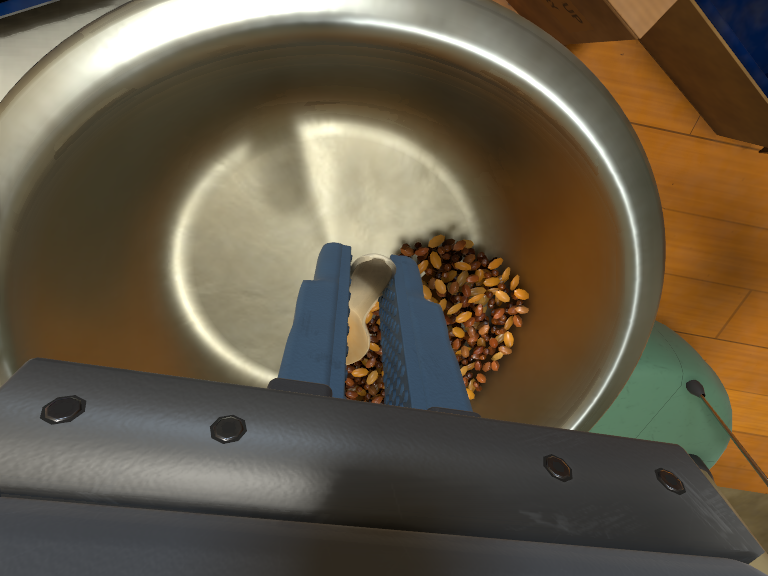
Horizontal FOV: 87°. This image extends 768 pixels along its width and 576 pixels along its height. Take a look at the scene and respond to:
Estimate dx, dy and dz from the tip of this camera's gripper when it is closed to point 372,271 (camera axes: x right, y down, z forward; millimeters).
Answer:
(3, 0, -16)

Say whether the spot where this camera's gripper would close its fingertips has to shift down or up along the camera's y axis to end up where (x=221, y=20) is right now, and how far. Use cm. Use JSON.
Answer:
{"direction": "up", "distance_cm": 10.0}

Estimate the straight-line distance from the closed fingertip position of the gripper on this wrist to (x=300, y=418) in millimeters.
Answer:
95

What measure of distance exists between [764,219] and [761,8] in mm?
438

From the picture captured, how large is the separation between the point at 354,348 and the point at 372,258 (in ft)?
0.49

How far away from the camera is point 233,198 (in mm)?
323

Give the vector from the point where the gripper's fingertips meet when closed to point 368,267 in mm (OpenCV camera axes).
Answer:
(2, -1, -19)

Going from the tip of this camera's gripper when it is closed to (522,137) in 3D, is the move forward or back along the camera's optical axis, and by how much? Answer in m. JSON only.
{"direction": "forward", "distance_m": 0.096}

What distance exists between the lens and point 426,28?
0.564ft

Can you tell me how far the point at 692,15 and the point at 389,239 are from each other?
0.57m

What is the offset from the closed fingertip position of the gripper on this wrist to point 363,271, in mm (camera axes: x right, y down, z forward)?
(0, 0, -16)

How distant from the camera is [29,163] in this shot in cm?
17.8

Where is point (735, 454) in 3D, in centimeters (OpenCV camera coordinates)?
(108.9, 51.6, 126.2)

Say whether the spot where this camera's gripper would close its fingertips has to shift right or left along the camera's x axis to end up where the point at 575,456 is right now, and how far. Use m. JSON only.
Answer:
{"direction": "right", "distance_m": 0.039}

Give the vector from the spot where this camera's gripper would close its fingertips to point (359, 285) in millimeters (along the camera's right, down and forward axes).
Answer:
(-2, 5, -2)

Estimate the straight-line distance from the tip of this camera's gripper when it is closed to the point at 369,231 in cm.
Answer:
20.6

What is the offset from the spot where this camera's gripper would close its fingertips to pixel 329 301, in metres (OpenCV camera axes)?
(-0.008, 0.009, -0.042)

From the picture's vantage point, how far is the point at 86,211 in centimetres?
24.0

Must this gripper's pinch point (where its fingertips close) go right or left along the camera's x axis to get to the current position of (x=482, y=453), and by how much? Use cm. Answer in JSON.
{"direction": "right", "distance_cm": 2.2}

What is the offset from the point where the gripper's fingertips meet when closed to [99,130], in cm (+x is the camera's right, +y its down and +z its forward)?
(-12.6, -6.8, 3.7)
